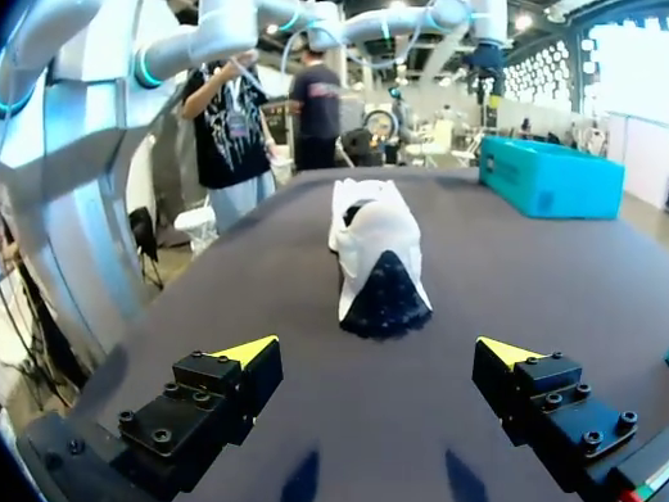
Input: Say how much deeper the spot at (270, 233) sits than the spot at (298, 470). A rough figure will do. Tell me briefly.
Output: Looks like 38cm.
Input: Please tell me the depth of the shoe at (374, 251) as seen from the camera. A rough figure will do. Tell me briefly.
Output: Roughly 22cm from the viewpoint.
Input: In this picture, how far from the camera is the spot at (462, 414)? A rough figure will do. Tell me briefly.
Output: Around 16cm.
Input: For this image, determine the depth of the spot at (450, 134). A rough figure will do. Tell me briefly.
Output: Depth: 287cm.
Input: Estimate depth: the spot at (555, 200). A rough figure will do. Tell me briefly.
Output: Estimated at 42cm.
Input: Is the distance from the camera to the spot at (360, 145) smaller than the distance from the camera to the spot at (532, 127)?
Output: Yep.
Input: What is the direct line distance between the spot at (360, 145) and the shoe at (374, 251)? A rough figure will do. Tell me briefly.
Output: Looks like 277cm.
